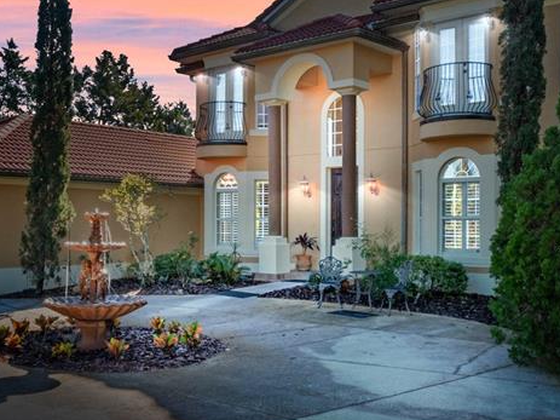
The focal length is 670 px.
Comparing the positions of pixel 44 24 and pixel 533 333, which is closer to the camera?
pixel 533 333

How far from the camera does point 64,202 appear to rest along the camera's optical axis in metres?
18.0

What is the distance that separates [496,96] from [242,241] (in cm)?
874

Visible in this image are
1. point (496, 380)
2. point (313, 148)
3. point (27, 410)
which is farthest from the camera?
point (313, 148)

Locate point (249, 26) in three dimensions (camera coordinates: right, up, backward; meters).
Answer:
(-1.09, 6.31, -23.05)

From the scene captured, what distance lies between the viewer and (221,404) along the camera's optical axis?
715 cm

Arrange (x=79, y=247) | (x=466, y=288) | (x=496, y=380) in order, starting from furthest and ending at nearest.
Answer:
1. (x=466, y=288)
2. (x=79, y=247)
3. (x=496, y=380)

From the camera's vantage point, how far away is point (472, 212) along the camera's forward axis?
1656 cm

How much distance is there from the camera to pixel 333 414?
684 centimetres

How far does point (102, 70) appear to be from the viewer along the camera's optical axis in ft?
148

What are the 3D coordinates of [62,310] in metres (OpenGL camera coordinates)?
(-3.20, -1.47, -9.55)

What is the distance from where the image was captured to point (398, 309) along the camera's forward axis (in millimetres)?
14407

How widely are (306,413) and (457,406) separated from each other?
1.67 meters

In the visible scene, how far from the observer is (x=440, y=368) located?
9069 millimetres

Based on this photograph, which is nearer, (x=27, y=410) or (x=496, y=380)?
(x=27, y=410)

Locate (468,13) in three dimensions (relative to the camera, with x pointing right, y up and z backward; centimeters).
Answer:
(447, 470, -1656)

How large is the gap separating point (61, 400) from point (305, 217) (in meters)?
13.4

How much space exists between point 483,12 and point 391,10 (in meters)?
2.65

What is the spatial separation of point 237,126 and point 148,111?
87.0 feet

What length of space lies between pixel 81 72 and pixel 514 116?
37.4m

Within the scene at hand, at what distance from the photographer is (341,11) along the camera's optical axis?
21.1m

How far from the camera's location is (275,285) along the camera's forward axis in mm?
18046

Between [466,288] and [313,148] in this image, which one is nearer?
[466,288]
